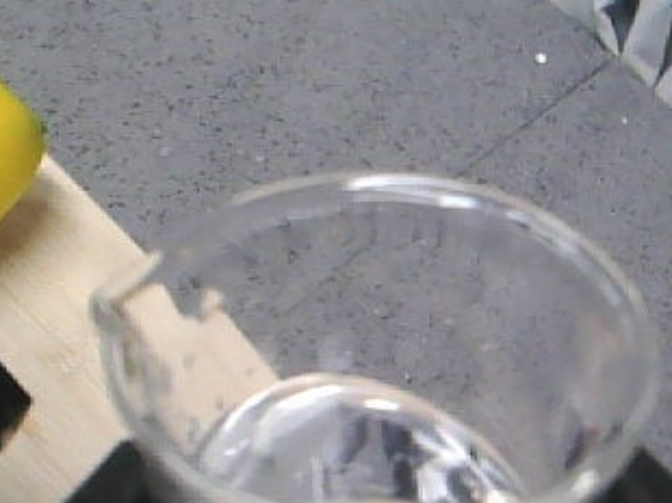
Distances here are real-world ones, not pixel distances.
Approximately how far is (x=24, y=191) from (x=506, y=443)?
252mm

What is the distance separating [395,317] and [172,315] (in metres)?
0.028

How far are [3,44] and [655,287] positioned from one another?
0.310 metres

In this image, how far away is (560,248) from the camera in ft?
0.374

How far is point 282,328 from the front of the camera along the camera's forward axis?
122mm

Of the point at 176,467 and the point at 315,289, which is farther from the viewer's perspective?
the point at 315,289

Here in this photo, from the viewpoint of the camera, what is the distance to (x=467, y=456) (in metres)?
0.134

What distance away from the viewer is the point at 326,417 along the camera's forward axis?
0.433 feet

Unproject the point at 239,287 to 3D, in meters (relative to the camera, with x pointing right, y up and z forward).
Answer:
(-0.011, -0.004, 0.117)

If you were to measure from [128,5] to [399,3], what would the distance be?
149 mm

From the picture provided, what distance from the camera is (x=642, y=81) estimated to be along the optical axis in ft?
1.949

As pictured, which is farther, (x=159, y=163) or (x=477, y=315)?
(x=159, y=163)

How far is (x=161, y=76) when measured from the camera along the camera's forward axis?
465 millimetres

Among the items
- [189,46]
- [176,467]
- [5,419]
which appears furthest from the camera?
[189,46]

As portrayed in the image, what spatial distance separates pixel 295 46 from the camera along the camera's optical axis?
1.667ft

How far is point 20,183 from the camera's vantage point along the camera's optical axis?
0.341 metres

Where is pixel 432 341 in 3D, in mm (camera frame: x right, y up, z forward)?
(11, -11, 126)

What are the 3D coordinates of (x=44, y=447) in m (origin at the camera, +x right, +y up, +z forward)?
(-0.088, -0.060, 0.330)

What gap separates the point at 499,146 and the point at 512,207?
0.411 m

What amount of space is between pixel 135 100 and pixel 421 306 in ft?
1.144

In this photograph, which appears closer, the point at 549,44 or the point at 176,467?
the point at 176,467

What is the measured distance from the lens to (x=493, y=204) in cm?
11.5

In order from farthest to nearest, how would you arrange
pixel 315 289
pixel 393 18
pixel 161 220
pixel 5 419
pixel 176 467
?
pixel 393 18 > pixel 161 220 > pixel 5 419 > pixel 315 289 > pixel 176 467
